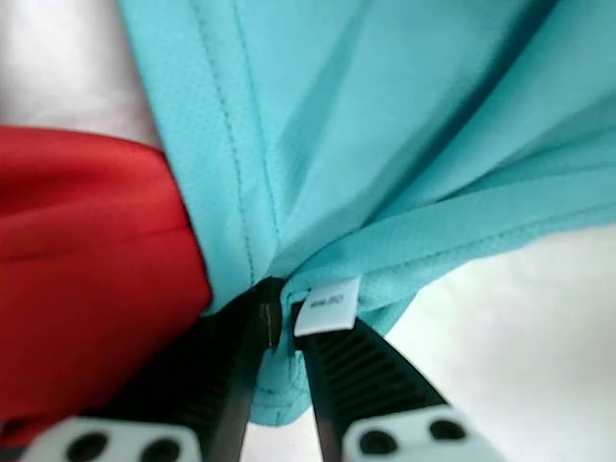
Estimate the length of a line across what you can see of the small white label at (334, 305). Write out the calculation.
Real size ≈ 1.6 cm
Edge pixels: (299, 312), (357, 302)
Apparent size = √((357 − 299)² + (312 − 302)²) = 59 px
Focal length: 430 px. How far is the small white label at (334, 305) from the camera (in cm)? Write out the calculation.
Distance from the camera = focal length × real size / apparent size = 430 × 1.6 / 59 = 11.7 cm
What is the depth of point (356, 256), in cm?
11.8
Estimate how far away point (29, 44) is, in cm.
10.5
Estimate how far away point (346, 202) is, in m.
0.119
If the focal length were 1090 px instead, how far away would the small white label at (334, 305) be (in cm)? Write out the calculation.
Distance from the camera = focal length × real size / apparent size = 1090 × 1.6 / 59 = 29.6 cm
